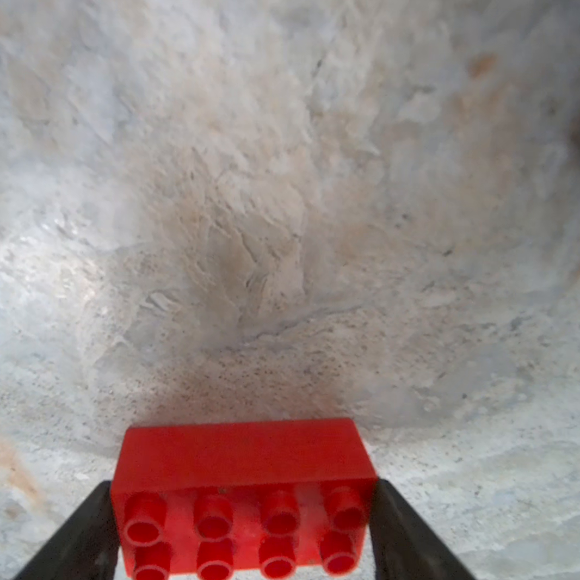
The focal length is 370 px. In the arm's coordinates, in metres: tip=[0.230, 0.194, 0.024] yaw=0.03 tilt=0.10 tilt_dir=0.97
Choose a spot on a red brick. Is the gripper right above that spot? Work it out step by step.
Red brick: at (241, 483)
Going straight down, the gripper lands at: (241, 495)
Error right in the image ≈ 0.000 m
Error up in the image ≈ 0.010 m
Image right, in the arm's axes = (cos(yaw), sin(yaw)) = (cos(0.03), sin(0.03)) = (1.000, 0.030)
Image up, in the arm's axes = (-sin(yaw), cos(yaw)) = (-0.030, 1.000)
Move = error right × image right + error up × image up = 0.000 × (1.000, 0.030) + 0.010 × (-0.030, 1.000) = (0.000, 0.010) m
New position = tip + move = (0.230, 0.194) + (0.000, 0.010) = (0.230, 0.204) m
Distance to move = √(0.000² + 0.010²) = 0.010 m
Lined up (within 0.02 m)? 0.010 < 0.02, so yes
